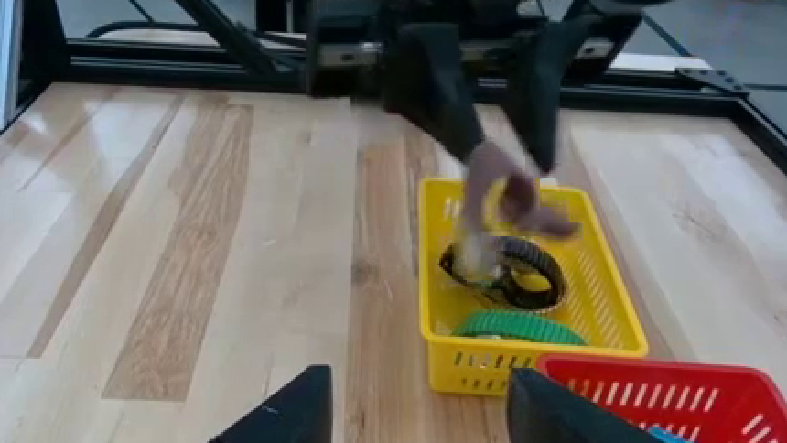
> Taking the yellow basket seen at x=471, y=361 as the fixed target, in which direction, right or left, must the orange basket seen at x=716, y=405 travel within the frame?
Left
> If the gripper travels 30 centimeters the way it's pointing, do its fingertips pass the point level with the orange basket seen at x=716, y=405? Reply YES or NO.
YES
